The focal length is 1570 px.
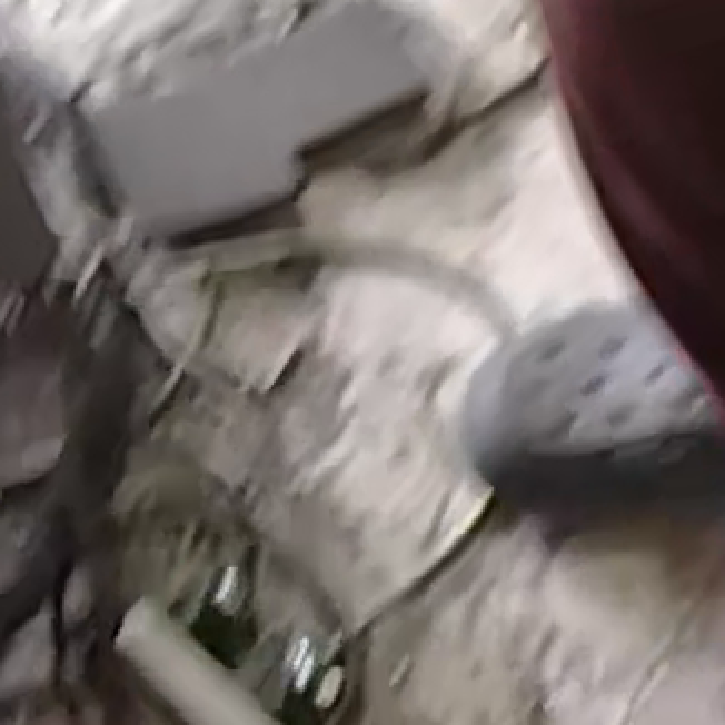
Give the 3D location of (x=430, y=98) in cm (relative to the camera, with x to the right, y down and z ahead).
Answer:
(4.2, -16.4, 97.1)

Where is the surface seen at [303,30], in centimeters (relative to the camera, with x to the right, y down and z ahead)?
(-3.8, -21.2, 98.8)

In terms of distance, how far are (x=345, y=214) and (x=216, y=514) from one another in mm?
197

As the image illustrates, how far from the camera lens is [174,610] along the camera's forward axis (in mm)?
877

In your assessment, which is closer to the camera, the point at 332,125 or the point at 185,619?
the point at 185,619

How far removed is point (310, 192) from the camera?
0.955 m

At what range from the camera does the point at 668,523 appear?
2.921ft

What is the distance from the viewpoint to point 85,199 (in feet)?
3.091

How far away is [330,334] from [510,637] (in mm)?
203

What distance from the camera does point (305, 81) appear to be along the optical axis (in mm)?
972

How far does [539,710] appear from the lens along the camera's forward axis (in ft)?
2.905

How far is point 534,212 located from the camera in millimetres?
967

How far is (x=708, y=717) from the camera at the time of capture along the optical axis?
871mm

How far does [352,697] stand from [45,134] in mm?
379

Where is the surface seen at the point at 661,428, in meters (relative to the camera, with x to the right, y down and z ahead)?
(0.163, 0.035, 0.858)

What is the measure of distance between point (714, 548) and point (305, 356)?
0.853 ft

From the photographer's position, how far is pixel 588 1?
1.467 feet

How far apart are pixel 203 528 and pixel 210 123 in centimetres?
25.1

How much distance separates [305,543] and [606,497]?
0.172 meters

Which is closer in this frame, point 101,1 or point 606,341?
point 606,341

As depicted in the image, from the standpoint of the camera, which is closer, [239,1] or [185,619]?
[185,619]
